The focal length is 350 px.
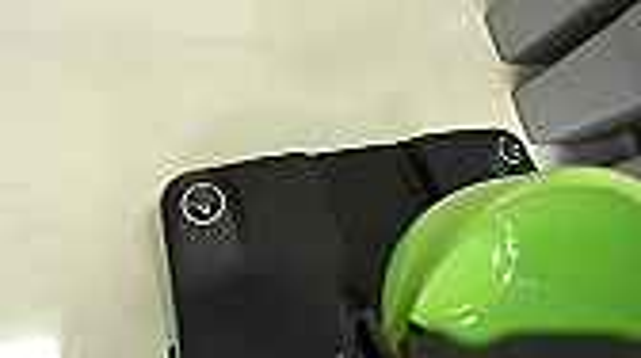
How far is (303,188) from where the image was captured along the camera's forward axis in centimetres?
50.3

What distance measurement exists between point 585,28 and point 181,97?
3.692ft

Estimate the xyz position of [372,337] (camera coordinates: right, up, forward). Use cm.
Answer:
(2.0, -6.0, 13.2)

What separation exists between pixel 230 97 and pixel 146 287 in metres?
0.440

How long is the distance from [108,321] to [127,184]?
275mm

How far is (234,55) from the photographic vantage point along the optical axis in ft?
2.803

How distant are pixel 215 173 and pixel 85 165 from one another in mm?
322

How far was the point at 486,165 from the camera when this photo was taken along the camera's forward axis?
61.9 cm

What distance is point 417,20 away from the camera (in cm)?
101.2

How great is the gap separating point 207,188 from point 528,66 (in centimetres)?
111.2

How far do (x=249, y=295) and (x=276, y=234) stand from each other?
84 millimetres

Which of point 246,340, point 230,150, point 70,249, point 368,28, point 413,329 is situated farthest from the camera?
point 368,28

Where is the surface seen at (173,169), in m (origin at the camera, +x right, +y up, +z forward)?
(-0.288, 0.019, 0.678)

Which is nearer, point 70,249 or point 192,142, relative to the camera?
point 70,249

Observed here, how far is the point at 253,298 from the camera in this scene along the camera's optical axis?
0.431 m

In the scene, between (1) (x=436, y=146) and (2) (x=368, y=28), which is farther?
(2) (x=368, y=28)

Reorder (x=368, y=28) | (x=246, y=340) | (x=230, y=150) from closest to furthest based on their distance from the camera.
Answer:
(x=246, y=340), (x=230, y=150), (x=368, y=28)

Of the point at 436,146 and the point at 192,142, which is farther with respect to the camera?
the point at 192,142

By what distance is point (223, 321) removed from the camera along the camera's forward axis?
416mm

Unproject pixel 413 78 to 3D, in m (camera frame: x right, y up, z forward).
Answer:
(0.245, 0.266, 0.908)

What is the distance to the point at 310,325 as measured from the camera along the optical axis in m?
0.430

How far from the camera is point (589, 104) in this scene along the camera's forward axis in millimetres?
939

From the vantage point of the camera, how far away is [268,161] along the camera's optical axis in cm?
51.1
